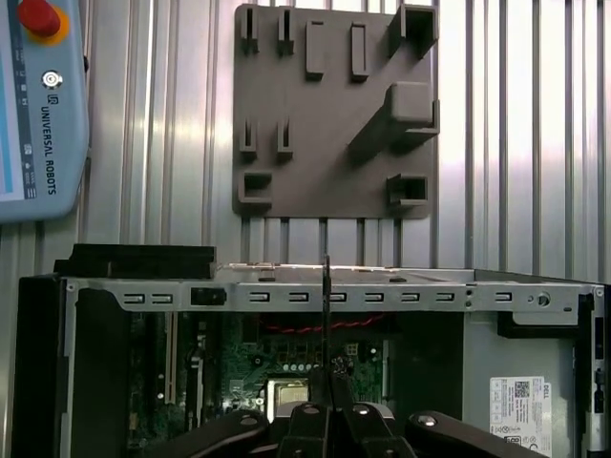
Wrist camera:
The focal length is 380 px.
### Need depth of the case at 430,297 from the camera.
22.4 centimetres

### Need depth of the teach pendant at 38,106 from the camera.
33.3 centimetres

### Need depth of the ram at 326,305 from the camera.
19.2 centimetres

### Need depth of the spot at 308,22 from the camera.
37.8 centimetres

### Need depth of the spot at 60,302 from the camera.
20.4 centimetres

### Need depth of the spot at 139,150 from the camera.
37.3 centimetres

